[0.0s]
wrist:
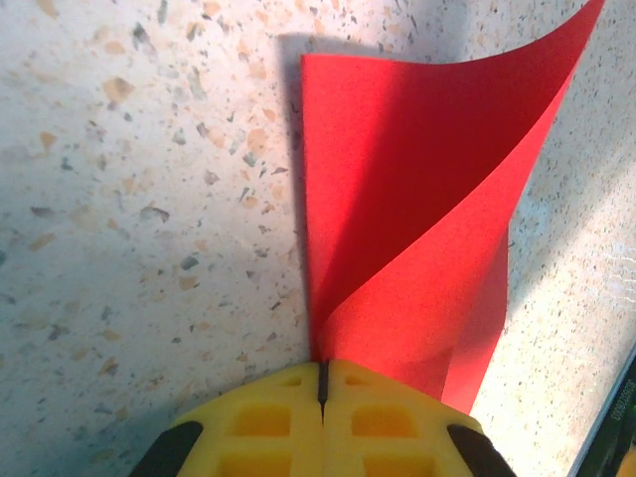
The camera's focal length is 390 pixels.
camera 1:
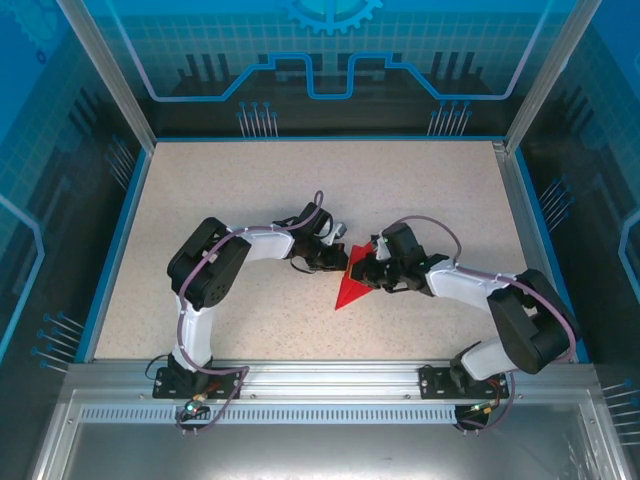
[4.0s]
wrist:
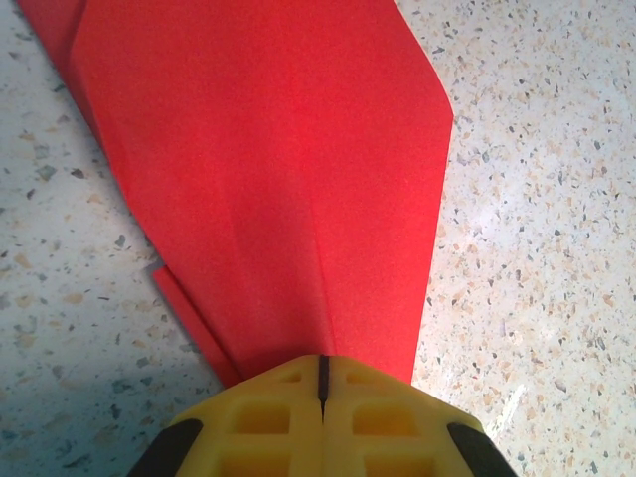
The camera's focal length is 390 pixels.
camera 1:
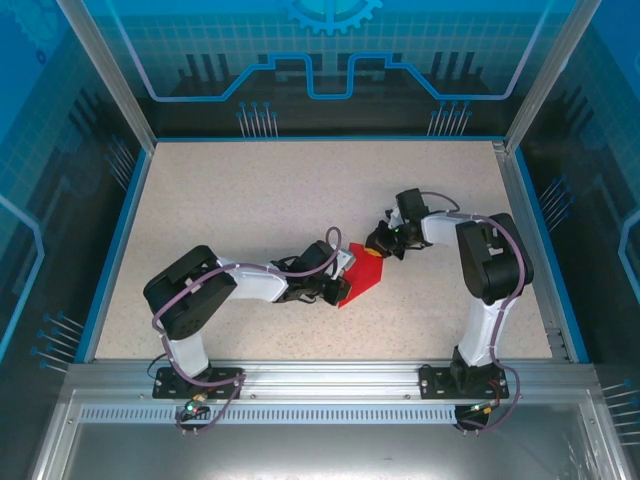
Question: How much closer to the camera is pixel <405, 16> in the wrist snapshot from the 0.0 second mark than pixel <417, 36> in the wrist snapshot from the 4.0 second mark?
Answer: 32mm.

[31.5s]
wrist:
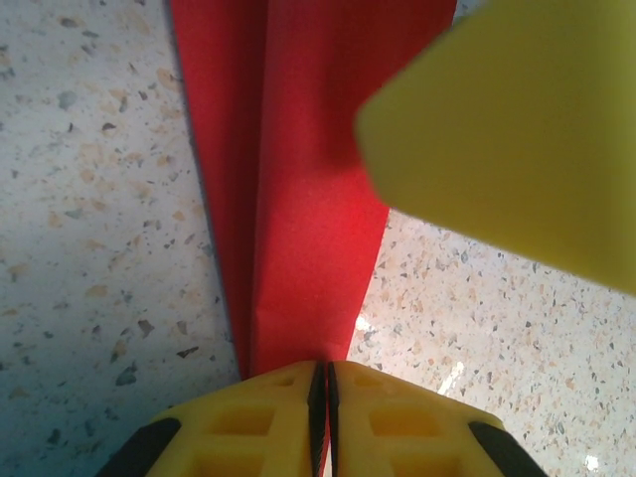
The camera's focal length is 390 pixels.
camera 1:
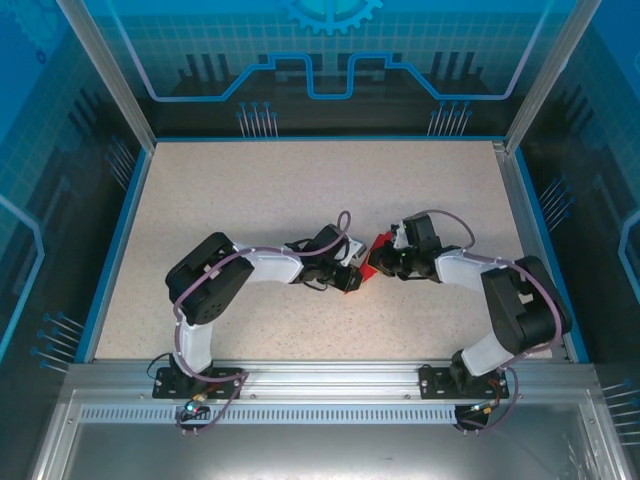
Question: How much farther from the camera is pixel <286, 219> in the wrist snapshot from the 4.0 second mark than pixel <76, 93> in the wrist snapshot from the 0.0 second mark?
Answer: 42mm.

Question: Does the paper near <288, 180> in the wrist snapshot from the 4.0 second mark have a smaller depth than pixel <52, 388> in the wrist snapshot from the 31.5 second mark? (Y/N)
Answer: N.

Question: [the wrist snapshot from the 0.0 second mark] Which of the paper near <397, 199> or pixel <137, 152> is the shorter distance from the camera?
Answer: Pixel <137, 152>.

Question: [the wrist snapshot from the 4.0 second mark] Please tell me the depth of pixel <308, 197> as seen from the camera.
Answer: Roughly 100mm.

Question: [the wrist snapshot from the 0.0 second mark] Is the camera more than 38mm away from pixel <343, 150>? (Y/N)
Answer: Y.

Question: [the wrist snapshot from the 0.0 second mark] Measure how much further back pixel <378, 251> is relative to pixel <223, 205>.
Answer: Roughly 21mm.

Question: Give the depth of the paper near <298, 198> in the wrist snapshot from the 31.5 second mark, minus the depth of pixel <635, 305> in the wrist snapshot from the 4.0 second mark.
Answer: -61mm.

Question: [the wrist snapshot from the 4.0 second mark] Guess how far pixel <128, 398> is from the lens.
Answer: Roughly 80mm.

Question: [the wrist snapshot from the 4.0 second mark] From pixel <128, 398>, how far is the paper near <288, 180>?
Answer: Roughly 60mm.

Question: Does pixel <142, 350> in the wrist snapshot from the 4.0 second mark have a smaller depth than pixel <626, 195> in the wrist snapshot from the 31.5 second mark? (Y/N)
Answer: N.

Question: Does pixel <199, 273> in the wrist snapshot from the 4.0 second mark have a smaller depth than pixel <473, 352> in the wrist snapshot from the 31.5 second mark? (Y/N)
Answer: Y.

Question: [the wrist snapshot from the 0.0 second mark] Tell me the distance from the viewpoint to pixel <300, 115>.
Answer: Roughly 78mm.

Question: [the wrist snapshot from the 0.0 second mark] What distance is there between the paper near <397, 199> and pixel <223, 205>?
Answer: Roughly 43mm.

